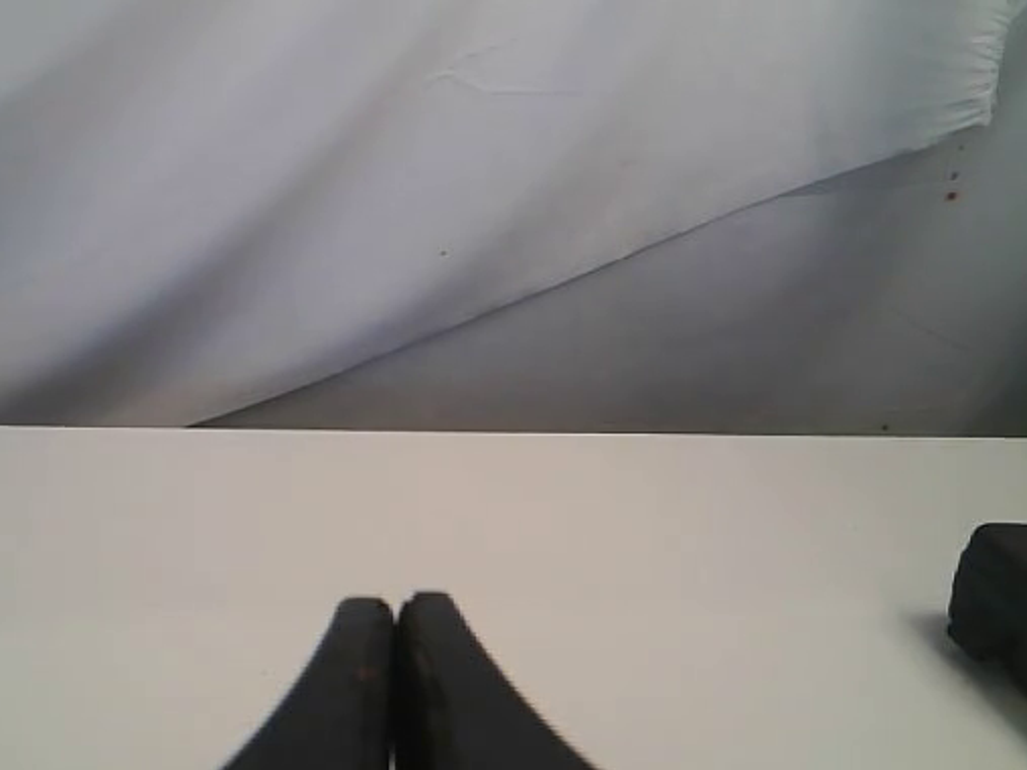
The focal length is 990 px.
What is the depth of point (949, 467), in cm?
69.2
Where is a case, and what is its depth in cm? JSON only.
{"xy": [1001, 596], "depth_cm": 45.8}
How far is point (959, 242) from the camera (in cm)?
97.9
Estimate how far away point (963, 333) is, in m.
1.028
